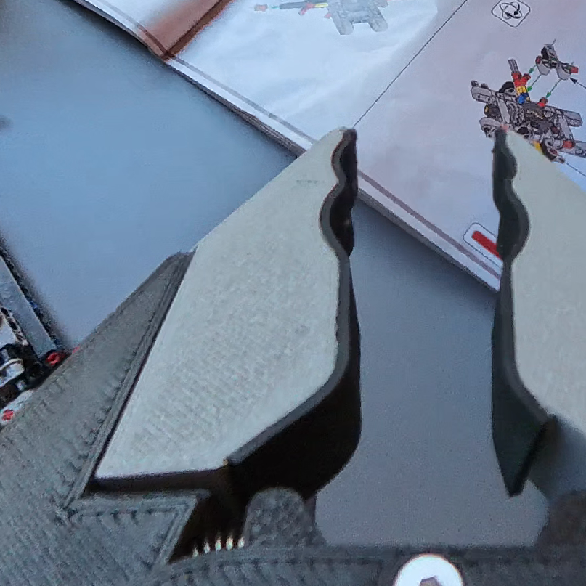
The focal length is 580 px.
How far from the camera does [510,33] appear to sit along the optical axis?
0.908 ft

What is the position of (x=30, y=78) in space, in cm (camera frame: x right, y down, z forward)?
(-14.1, -12.4, 35.7)

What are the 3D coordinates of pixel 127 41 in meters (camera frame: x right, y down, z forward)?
(-0.090, -0.146, 0.346)

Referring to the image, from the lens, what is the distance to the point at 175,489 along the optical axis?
0.233 ft

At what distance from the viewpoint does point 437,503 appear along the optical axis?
0.809ft

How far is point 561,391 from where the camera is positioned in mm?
69

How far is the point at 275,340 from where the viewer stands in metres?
0.08

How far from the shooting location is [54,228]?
0.33 metres

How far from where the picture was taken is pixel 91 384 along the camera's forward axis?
0.08 metres

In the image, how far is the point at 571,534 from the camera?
0.06 meters

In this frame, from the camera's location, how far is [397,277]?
0.27 meters
